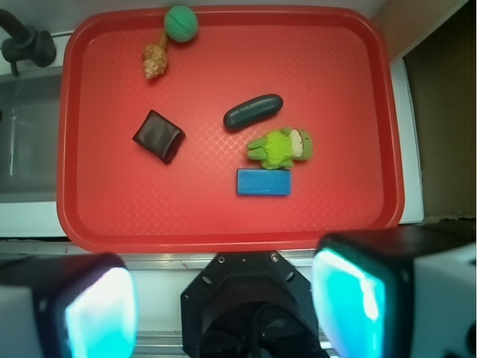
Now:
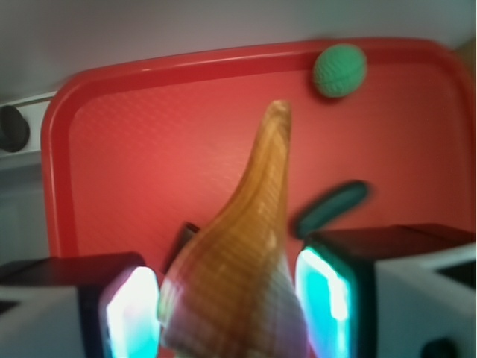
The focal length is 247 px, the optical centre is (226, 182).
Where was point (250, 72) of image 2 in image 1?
[210, 24]
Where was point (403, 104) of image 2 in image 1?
[320, 55]
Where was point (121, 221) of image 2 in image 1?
[109, 114]
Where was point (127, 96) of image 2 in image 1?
[126, 33]
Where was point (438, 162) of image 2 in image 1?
[345, 98]
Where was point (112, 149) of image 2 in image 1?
[111, 67]
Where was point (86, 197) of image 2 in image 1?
[87, 96]
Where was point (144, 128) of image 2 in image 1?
[134, 55]
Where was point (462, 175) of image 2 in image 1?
[365, 111]
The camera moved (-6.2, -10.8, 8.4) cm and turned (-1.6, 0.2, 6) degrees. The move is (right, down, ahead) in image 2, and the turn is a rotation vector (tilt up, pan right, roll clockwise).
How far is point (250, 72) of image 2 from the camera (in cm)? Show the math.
In image 1: (210, 24)
Lens distortion: too large to triangulate
Depth ≈ 21.1 cm
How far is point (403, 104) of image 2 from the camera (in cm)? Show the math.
In image 1: (320, 55)
Lens distortion: too large to triangulate
Depth ≈ 21.4 cm
